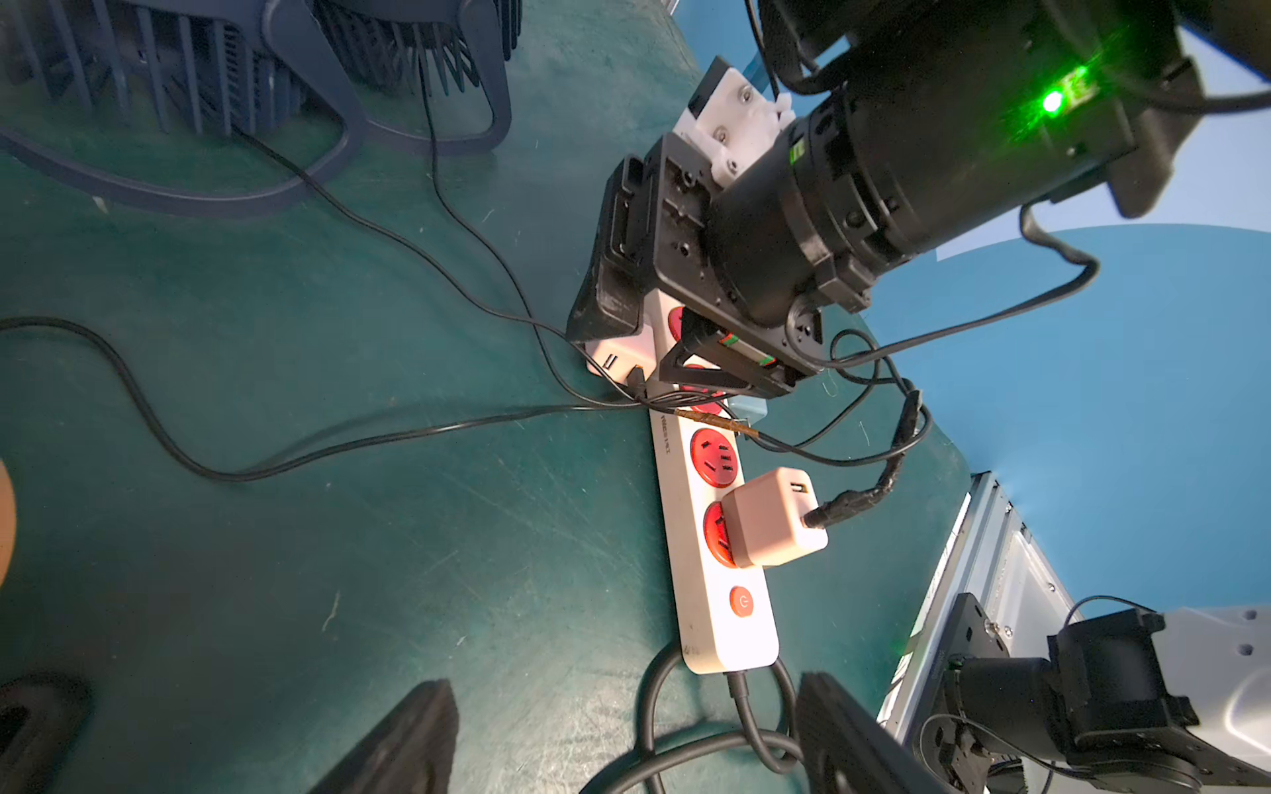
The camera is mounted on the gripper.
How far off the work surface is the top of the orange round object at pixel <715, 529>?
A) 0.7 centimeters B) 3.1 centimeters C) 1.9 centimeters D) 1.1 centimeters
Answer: B
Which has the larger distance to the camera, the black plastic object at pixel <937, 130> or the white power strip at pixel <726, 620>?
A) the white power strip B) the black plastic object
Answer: A
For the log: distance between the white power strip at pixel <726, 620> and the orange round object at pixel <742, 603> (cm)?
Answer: 1.4 centimeters
